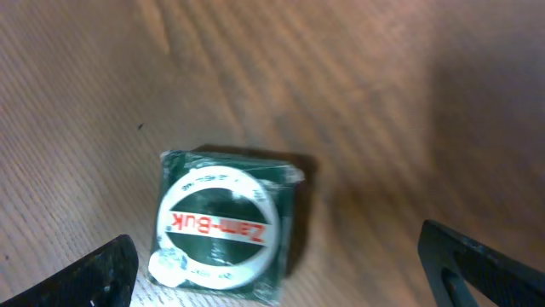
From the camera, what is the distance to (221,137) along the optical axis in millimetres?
151

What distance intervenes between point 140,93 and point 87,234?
8.5 centimetres

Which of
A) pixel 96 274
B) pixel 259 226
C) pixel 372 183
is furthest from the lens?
pixel 372 183

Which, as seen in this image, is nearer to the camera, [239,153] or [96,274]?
[96,274]

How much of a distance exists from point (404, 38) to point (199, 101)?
0.116 m

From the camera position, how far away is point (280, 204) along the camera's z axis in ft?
0.405

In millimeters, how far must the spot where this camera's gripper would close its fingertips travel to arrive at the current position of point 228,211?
36

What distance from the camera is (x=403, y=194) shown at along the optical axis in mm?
141

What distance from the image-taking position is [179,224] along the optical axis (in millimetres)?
126

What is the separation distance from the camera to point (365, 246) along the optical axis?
0.463 ft

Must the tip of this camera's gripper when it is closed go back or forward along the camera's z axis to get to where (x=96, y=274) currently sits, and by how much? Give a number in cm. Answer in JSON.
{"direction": "back", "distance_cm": 2.5}

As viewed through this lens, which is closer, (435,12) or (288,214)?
(288,214)

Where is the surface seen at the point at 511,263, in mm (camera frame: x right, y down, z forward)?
(57, 26, 64)

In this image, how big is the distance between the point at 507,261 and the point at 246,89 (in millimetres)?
127

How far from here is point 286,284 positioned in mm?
143

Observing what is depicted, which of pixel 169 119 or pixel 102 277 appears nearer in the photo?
pixel 102 277

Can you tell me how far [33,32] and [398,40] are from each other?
0.698 feet

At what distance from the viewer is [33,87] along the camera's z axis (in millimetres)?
163

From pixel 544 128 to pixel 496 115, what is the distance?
0.076 feet

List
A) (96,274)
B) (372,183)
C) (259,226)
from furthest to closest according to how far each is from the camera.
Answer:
(372,183) > (259,226) > (96,274)

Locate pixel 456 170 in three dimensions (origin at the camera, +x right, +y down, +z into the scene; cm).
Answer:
(9.5, 0.9, 14.0)

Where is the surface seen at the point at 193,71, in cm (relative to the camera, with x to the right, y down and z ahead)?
(-4.3, -4.6, 15.6)

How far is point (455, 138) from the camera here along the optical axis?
14.1 cm

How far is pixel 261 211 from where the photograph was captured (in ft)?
0.405

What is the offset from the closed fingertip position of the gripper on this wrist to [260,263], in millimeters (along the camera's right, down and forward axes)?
(-4, 14, 26)

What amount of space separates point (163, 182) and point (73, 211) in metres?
0.071

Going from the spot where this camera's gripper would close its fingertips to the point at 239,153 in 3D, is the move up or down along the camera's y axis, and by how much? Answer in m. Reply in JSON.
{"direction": "up", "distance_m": 0.034}
